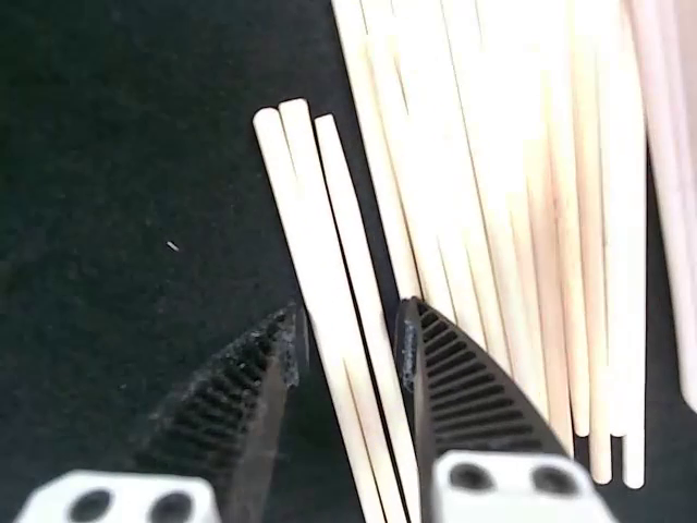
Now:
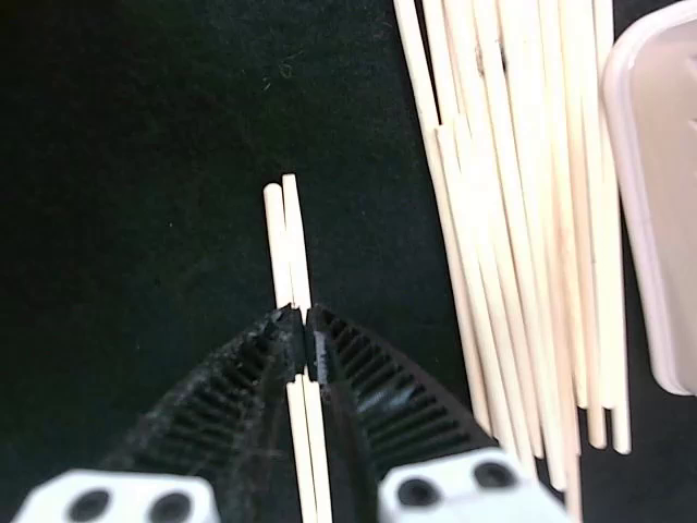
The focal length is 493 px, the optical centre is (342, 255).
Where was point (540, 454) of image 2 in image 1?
hidden
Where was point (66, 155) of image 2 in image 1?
out of view
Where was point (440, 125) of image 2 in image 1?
[368, 36]
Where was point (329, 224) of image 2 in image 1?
[212, 188]
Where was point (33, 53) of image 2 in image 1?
out of view
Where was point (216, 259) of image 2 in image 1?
[47, 239]
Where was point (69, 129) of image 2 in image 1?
out of view
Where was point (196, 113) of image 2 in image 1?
out of view
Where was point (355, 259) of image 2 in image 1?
[256, 239]
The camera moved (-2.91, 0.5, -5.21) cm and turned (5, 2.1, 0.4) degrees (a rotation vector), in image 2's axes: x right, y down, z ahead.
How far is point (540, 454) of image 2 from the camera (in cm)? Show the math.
In image 1: hidden, so can't triangulate
Depth ≈ 19.8 cm
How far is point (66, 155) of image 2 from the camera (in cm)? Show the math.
In image 1: out of view, so can't triangulate
Depth ≈ 14.6 cm
